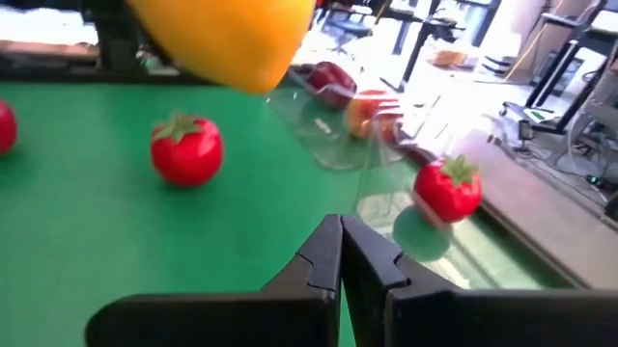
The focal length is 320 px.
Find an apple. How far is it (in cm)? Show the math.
Position in the image: (329, 80)
Edge pixels: (321, 100), (342, 69)
Apparent size = √((342 − 321)² + (100 − 69)²) = 37 px
Actual size ≈ 5.9 cm
Distance from the camera = focal length × actual size / apparent size = 320 × 5.9 / 37 = 51.0 cm
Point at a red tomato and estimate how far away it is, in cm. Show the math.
Position in the image: (187, 141)
Edge pixels: (151, 150), (222, 150)
Apparent size = 222 − 151 = 71 px
Actual size ≈ 6.1 cm
Distance from the camera = focal length × actual size / apparent size = 320 × 6.1 / 71 = 27.5 cm
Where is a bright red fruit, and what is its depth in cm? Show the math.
Position in the image: (7, 117)
Edge pixels: (8, 107), (8, 151)
Apparent size = 151 − 107 = 44 px
Actual size ≈ 4.1 cm
Distance from the camera = focal length × actual size / apparent size = 320 × 4.1 / 44 = 29.8 cm
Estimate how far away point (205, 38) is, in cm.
8.9
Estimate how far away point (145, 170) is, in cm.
32.6
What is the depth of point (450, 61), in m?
4.836
